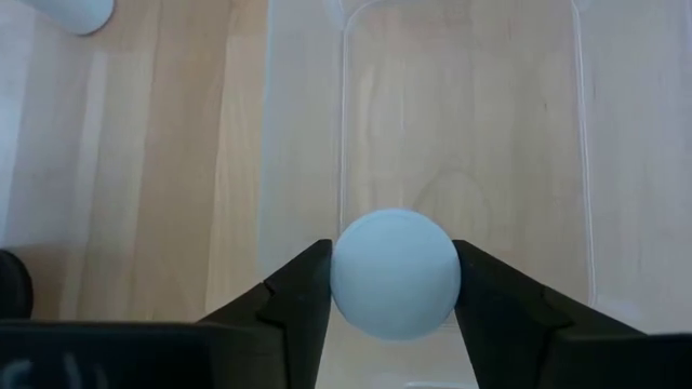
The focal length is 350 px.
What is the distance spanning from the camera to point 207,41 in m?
0.213

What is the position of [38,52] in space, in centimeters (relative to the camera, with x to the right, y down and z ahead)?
(-20.7, -9.7, 23.1)

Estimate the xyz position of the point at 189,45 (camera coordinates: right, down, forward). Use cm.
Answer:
(-9.8, -9.4, 21.4)

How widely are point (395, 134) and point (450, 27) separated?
67mm

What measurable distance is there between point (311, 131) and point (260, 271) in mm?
82

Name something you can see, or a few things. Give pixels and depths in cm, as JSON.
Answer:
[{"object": "pill bottle", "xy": [396, 269], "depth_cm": 9.5}, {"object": "basket", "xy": [579, 141], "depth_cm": 17.3}]

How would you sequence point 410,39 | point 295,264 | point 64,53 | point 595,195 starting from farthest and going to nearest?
point 64,53, point 410,39, point 595,195, point 295,264

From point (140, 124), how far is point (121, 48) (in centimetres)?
5.5

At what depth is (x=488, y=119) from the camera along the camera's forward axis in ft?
0.596

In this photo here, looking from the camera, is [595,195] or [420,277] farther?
[595,195]

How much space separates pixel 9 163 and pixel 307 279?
0.846 ft

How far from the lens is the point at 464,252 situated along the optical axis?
0.095 meters

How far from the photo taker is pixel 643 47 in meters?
0.175

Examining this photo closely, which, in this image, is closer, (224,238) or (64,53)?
(224,238)

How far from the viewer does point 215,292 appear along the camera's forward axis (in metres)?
0.192

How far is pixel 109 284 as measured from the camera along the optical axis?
0.663 ft

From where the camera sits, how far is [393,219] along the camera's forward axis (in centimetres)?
9.9

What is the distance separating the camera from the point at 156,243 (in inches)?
7.91
